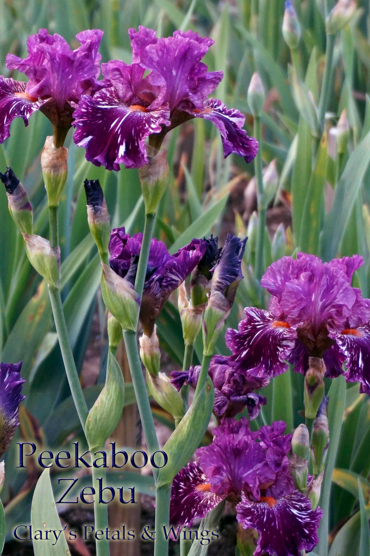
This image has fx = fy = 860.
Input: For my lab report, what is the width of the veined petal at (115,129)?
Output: 5 cm.
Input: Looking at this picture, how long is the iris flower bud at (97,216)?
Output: 5 cm.
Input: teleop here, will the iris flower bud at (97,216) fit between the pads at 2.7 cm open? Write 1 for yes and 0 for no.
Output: 1
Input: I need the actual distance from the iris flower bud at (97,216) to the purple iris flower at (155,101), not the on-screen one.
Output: 8 cm.
